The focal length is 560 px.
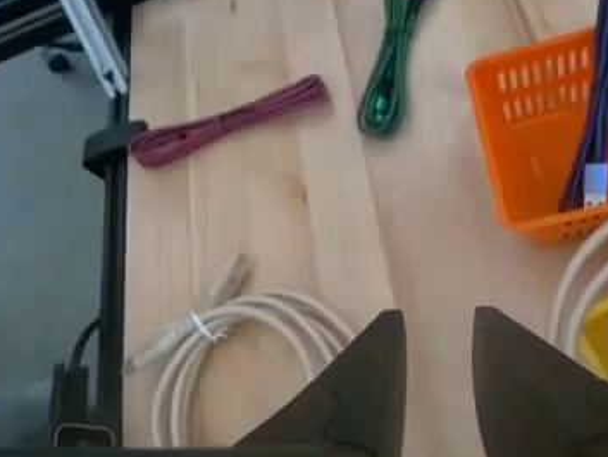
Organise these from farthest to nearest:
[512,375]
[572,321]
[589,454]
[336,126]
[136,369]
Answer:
[336,126] > [136,369] > [572,321] > [512,375] > [589,454]

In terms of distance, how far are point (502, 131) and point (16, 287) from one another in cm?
170.0

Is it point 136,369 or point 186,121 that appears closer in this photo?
point 136,369

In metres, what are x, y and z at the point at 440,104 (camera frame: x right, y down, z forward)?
(0.096, -0.087, 0.385)

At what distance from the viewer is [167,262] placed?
16.72 inches

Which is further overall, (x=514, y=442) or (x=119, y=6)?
(x=119, y=6)

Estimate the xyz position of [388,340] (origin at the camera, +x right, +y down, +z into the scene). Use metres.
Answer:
(0.013, 0.017, 0.086)

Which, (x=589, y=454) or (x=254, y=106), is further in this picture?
(x=254, y=106)

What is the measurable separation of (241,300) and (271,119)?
0.15m

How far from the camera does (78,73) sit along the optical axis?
206.3 cm

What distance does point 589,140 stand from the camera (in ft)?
0.95

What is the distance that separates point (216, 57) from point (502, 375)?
46.0cm

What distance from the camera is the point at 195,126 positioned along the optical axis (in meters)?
0.46

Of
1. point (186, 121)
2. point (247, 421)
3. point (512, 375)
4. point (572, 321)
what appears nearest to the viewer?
point (512, 375)

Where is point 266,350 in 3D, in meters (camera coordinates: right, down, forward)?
(-0.023, 0.078, 0.361)

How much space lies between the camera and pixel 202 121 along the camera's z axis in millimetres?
454

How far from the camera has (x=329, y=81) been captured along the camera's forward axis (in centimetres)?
43.5

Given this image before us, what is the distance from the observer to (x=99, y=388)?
1.292 feet

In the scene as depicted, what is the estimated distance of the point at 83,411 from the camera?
0.37 meters

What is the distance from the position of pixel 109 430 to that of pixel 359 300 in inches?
7.12

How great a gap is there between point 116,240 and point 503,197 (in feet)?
0.99

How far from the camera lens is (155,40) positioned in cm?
54.2
